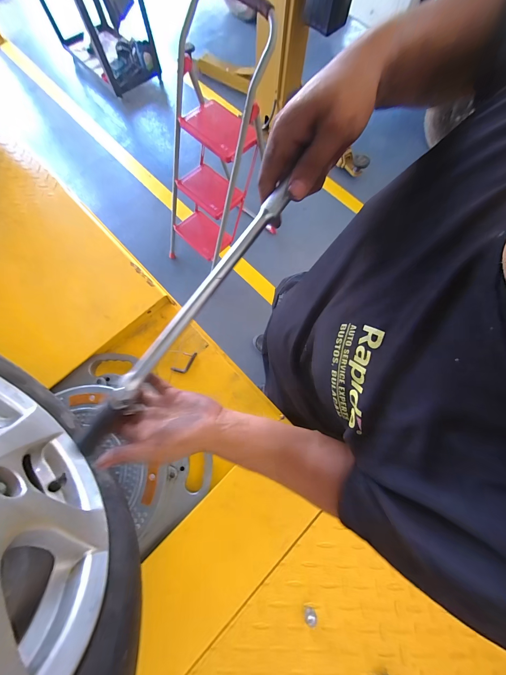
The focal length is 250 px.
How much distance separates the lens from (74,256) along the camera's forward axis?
62.5 cm

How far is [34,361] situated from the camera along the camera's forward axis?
54.0 cm

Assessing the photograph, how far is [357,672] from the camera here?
408 millimetres

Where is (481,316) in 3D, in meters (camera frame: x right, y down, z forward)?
(0.145, -0.013, 0.161)

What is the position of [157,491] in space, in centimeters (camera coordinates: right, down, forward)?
(-18.4, 29.7, 48.9)

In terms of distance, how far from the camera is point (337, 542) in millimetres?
464

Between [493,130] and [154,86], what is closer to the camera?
[493,130]

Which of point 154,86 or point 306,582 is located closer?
point 306,582

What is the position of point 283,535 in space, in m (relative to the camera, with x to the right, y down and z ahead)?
(0.057, 0.366, 0.469)

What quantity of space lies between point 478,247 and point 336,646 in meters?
0.62

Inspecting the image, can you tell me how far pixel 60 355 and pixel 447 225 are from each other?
0.69 metres

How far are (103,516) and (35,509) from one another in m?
0.10

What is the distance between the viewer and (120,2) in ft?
5.32

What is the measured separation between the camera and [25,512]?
260 mm

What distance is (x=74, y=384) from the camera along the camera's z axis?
0.54 meters

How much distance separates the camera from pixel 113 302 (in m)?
0.59

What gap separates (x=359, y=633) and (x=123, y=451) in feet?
1.68

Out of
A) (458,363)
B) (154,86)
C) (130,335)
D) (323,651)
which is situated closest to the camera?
(458,363)

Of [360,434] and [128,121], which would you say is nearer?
[360,434]

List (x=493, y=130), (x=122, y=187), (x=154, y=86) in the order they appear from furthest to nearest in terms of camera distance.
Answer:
(x=154, y=86) → (x=122, y=187) → (x=493, y=130)

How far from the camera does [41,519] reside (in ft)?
0.89

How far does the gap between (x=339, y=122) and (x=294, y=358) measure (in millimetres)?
274

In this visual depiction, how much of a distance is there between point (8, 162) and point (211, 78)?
6.132 feet
